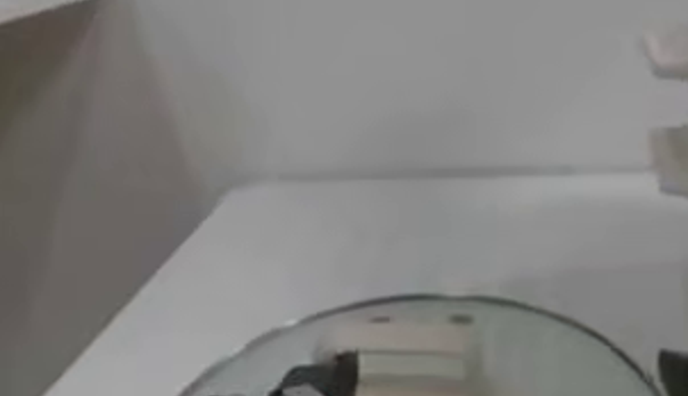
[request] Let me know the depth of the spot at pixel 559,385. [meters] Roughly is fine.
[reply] 0.42 meters.
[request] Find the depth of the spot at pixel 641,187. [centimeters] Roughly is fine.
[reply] 65 centimeters.
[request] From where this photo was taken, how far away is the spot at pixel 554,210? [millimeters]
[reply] 629 millimeters.
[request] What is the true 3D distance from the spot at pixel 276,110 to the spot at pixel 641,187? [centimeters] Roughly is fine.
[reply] 35 centimeters.
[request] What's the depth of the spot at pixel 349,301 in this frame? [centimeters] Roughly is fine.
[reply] 54 centimeters.
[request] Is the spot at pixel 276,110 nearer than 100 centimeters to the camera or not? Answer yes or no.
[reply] Yes.
